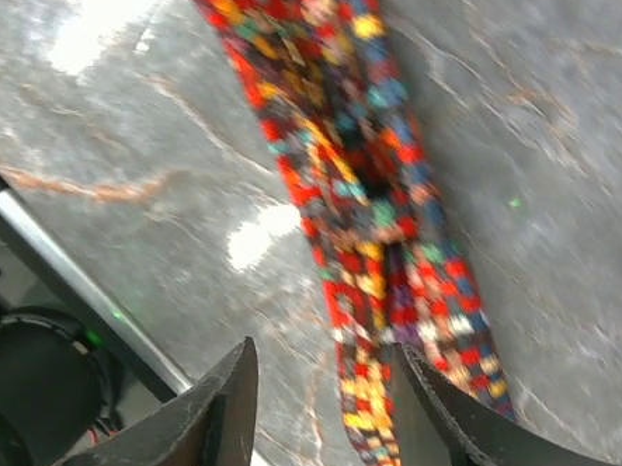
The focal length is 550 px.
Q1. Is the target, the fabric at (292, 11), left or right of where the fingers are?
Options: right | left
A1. left

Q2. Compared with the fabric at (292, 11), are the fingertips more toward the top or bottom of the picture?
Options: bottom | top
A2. bottom

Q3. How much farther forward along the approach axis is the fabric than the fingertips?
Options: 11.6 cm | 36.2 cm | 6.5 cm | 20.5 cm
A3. 11.6 cm

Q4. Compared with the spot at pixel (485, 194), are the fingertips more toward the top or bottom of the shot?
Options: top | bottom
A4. bottom

